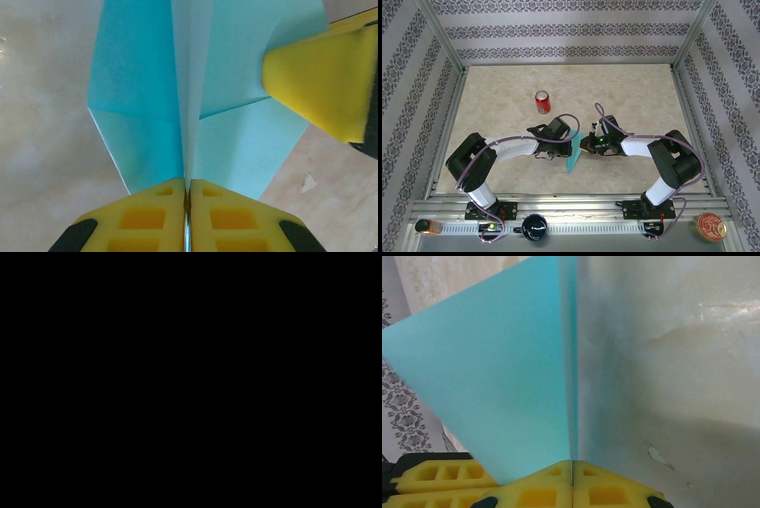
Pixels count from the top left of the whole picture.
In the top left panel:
Getting the TCP in line with the paper plane at 145,55 takes 1.7 cm left and 3.8 cm up.
Along where the gripper points, the separation between its tips and the paper plane at 145,55 is 3.2 cm.
